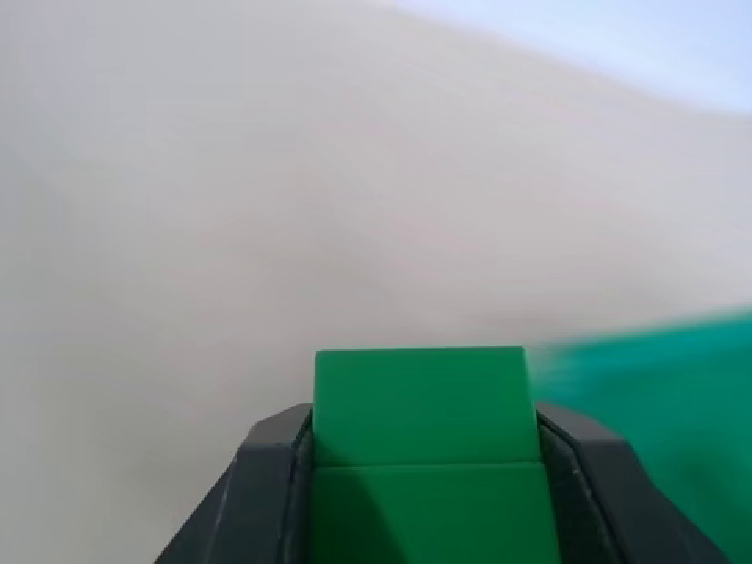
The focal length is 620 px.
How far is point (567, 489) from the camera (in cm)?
7.3
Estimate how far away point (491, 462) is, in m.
0.080
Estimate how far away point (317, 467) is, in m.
0.081
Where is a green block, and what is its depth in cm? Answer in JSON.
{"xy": [453, 406], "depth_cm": 8.5}
